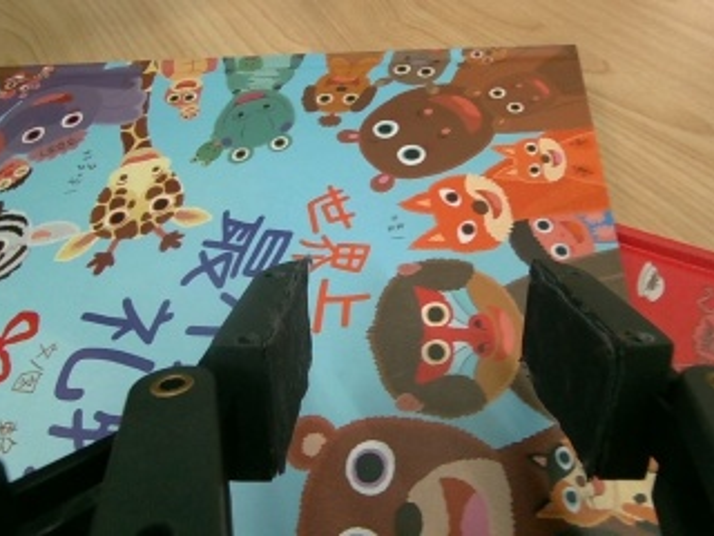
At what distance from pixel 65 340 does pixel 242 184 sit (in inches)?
2.78

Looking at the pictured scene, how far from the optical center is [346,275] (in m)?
0.14

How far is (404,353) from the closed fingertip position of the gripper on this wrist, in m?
0.02

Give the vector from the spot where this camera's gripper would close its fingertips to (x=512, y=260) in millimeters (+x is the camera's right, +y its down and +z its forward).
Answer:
(30, -9, 23)

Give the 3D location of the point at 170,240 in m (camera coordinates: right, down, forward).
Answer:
(-0.059, -0.009, 0.157)

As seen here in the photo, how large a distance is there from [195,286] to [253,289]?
6.4cm

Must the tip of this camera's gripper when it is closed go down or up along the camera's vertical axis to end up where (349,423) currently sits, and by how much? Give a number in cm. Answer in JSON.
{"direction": "down", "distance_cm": 3.1}

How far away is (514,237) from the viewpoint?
139mm

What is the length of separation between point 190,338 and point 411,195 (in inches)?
3.07

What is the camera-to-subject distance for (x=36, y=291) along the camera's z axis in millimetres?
153

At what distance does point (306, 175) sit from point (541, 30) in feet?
0.47

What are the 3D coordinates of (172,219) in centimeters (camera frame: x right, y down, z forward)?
(-6.0, -1.6, 16.1)

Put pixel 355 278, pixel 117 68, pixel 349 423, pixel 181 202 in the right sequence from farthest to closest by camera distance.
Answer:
pixel 117 68 > pixel 181 202 > pixel 355 278 > pixel 349 423

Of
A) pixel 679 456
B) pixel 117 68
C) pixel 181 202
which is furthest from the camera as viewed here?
pixel 117 68

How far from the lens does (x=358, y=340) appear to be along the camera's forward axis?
129mm

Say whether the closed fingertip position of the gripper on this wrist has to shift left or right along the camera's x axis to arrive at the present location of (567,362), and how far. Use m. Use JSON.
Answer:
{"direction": "right", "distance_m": 0.019}

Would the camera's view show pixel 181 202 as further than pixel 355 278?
Yes

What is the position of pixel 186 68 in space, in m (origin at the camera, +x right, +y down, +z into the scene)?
(-0.072, -0.085, 0.208)

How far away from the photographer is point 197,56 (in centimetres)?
24.8

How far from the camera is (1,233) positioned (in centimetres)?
17.0

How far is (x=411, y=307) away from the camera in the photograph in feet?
0.43

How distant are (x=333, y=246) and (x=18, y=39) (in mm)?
260

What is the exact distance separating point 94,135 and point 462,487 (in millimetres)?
181

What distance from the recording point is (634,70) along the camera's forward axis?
20.0 centimetres

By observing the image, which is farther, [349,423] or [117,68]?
[117,68]

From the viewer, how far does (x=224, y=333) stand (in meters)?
0.07

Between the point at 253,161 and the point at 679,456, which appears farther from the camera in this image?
the point at 253,161
